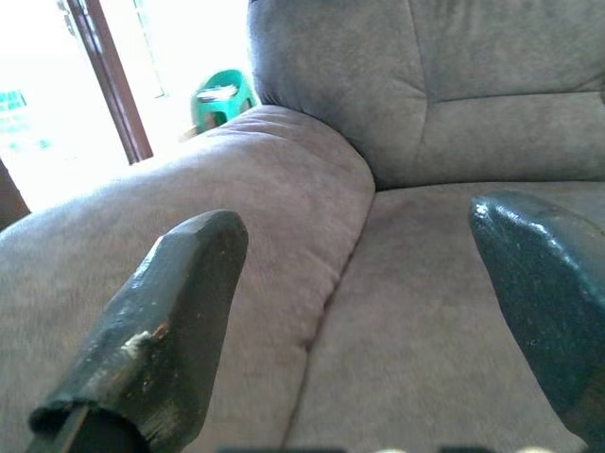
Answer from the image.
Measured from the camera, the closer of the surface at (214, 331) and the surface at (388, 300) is the surface at (214, 331).
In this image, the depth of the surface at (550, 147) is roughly 520mm.
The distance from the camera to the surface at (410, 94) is 557mm.
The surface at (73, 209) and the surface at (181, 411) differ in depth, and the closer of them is the surface at (181, 411).
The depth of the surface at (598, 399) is 61mm.
